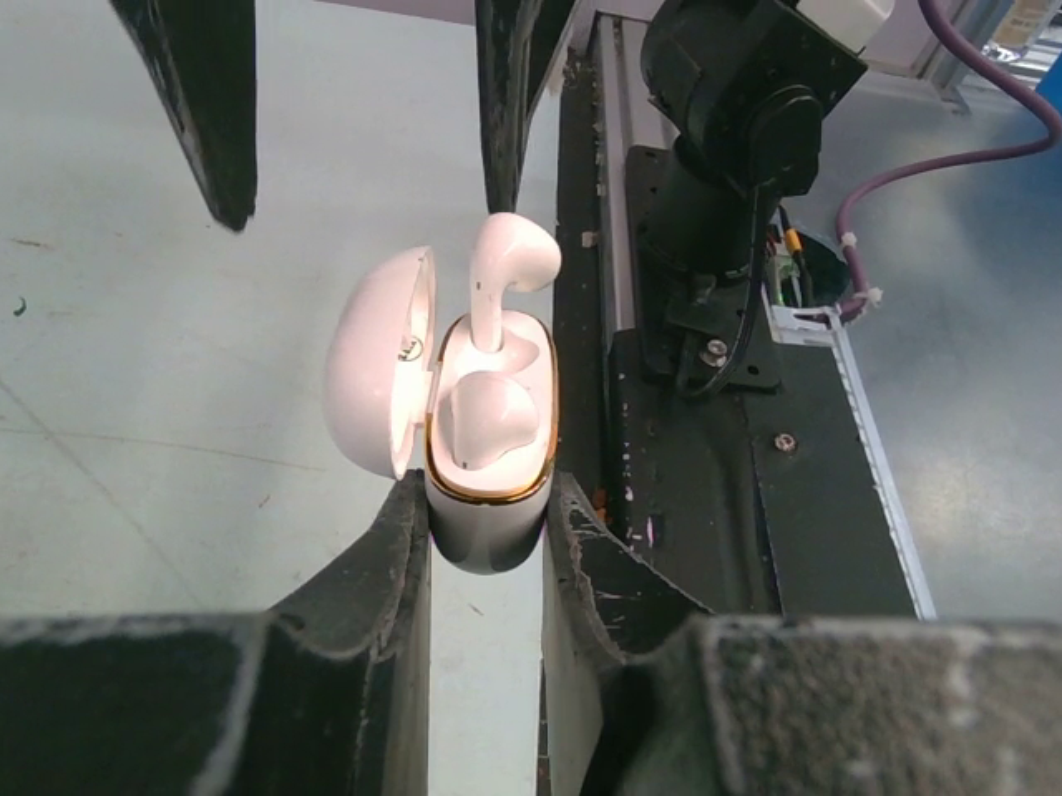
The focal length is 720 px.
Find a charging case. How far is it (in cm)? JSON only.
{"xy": [394, 377], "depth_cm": 11.0}
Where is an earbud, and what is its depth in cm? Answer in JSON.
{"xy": [516, 261], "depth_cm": 13.7}
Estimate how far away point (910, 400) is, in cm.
36.6
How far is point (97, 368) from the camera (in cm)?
31.5
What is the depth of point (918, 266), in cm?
44.1
